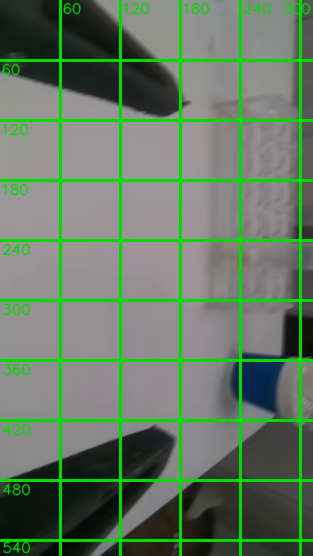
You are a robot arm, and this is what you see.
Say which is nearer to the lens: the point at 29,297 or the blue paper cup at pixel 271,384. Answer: That would be the point at 29,297.
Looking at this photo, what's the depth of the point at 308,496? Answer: Around 150.7 cm.
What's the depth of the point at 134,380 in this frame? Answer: Depth: 39.3 cm.
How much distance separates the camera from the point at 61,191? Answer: Its depth is about 30.7 cm.
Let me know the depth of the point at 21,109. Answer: It's 27.3 cm away.
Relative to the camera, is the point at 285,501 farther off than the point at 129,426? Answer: yes
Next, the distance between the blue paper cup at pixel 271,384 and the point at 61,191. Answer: Straight line: 33.9 cm.
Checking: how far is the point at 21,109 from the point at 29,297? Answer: Approximately 13.1 cm.
